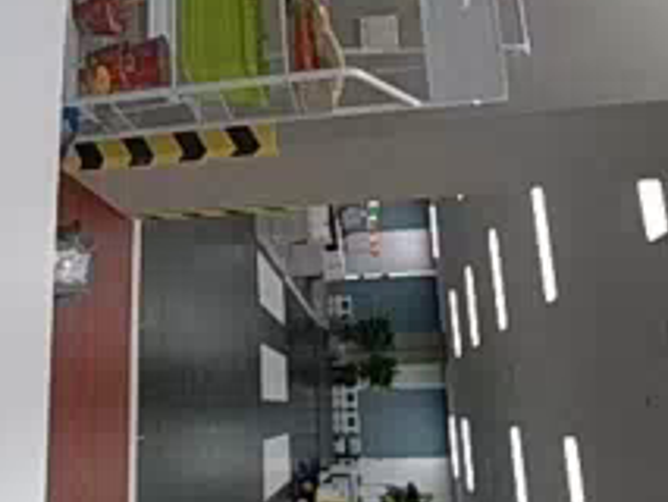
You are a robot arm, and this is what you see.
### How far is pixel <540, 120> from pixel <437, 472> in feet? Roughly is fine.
~29 ft

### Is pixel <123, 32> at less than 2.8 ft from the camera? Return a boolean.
False

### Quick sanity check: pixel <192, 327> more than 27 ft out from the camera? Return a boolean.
False

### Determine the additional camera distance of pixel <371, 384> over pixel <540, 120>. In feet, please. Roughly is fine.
~27 ft

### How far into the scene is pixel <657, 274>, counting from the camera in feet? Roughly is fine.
~14 ft

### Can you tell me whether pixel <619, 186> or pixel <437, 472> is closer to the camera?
Pixel <619, 186>

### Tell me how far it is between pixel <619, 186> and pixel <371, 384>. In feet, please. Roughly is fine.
~22 ft

